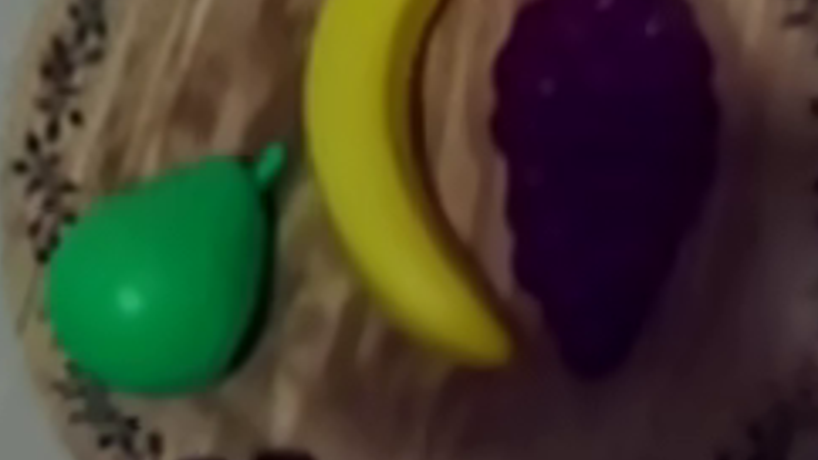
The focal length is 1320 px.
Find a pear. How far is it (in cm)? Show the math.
Location: (163, 279)
Endpoints: (142, 393), (170, 172)
Apparent span = sqrt((170 - 142)**2 + (393 - 172)**2) = 223 px
Physical span ~ 7.0 cm
Distance from the camera = focal length * physical span / apparent span = 1320 * 7.0 / 223 = 41.4 cm
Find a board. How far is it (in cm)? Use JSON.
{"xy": [201, 1], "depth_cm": 45.7}
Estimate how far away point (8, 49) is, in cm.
49.3
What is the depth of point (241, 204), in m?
0.418
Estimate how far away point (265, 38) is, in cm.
44.6
